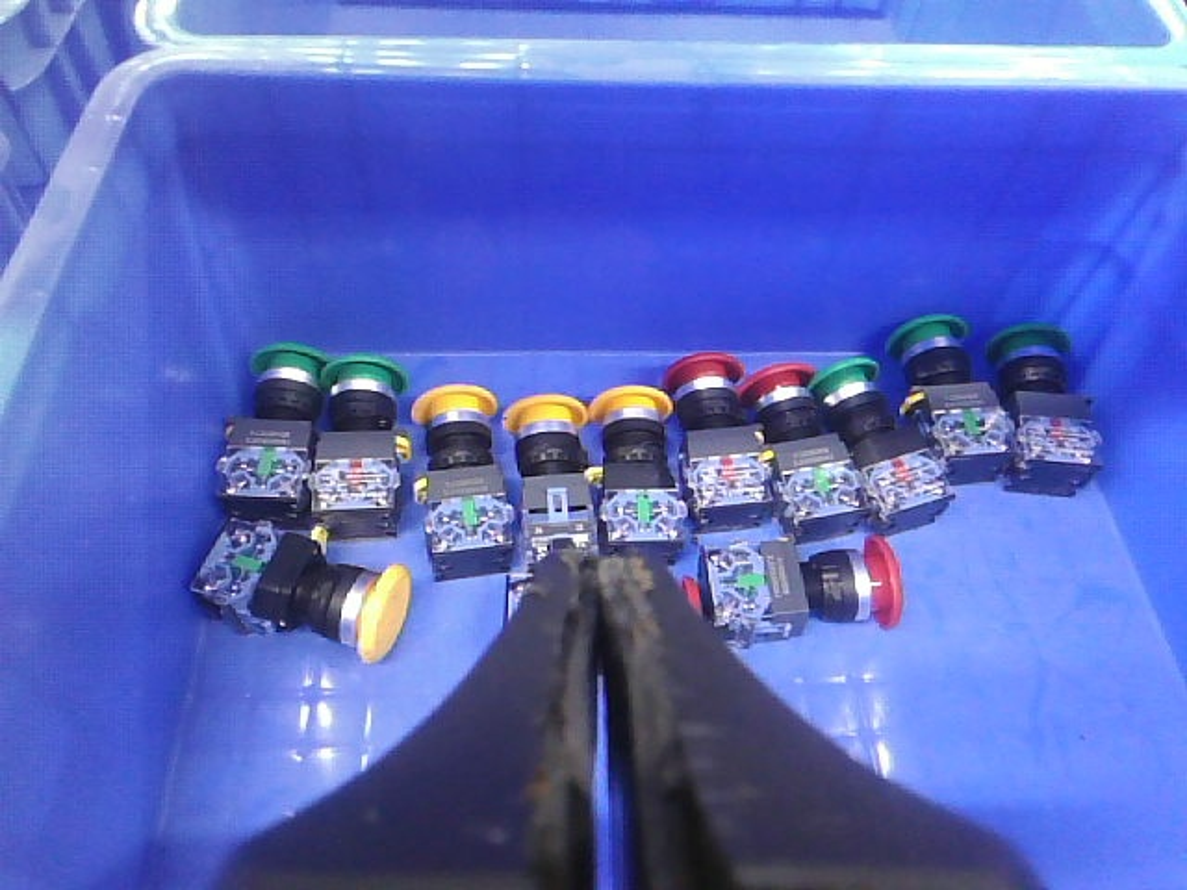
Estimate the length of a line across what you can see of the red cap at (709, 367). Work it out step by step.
Actual size ≈ 3.5 cm
Edge pixels: (664, 377), (741, 361)
Size in the image = sqrt((741 - 664)^2 + (377 - 361)^2) = 79 px
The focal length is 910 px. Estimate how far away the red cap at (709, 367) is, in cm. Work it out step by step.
Distance = focal length * actual size / size in the image = 910 * 3.5 / 79 = 40.3 cm
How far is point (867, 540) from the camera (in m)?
0.38
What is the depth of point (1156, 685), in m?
0.37
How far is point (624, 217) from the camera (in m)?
0.38
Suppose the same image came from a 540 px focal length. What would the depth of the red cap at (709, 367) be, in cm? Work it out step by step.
Distance = focal length * actual size / size in the image = 540 * 3.5 / 79 = 23.9 cm
